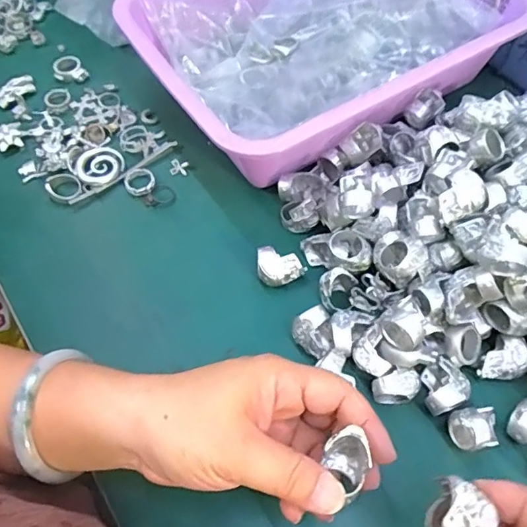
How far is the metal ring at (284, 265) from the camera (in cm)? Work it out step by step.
Opposite edges: (257, 268), (306, 268)
Actual size ≈ 3.5 cm
Size in the image = 306 - 257 = 49 px
Focal length ≈ 510 px
Distance = focal length · actual size / size in the image = 510 · 3.5 / 49 = 36.4 cm
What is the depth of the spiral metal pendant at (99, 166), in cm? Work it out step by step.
Opposite edges: (74, 167), (125, 167)
Actual size ≈ 4.2 cm
Size in the image = 125 - 74 = 51 px
Distance = focal length · actual size / size in the image = 510 · 4.2 / 51 = 42.0 cm
